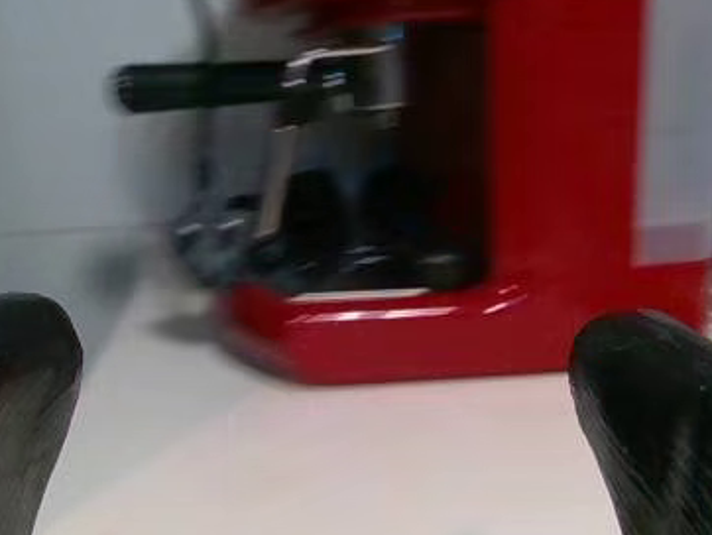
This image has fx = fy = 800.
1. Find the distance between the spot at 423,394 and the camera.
~379 mm
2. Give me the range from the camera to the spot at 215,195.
~427 mm
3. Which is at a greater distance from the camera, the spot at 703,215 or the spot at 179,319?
the spot at 179,319
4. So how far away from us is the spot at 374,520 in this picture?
~271 mm
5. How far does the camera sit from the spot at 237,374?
~406 mm
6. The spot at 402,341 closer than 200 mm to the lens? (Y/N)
N
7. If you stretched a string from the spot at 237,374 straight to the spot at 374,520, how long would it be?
~154 mm
